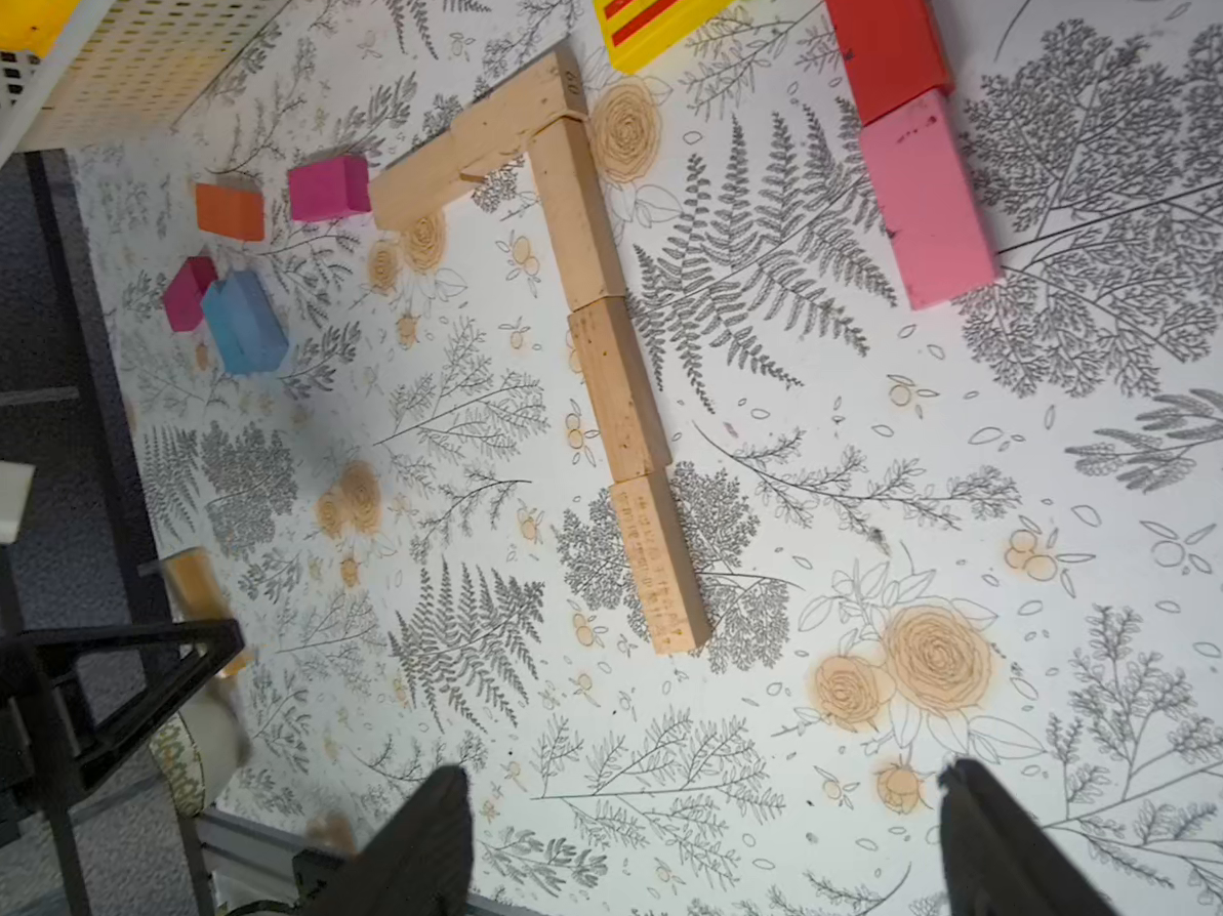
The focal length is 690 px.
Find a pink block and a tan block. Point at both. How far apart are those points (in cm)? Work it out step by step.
Pink block: pixel (910, 151), depth ≈ 22.6 cm
Tan block: pixel (644, 504), depth ≈ 30.4 cm
Offset in the image plane ≈ 15.1 cm
Depth offset = 30.4 − 22.6 = 7.8 cm
Distance = √(offset in the image plane² + depth offset²) = √(15.1² + 7.8²) = 17.0 cm
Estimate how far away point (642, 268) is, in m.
0.307
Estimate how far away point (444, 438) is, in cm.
39.5
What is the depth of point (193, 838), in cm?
67.9
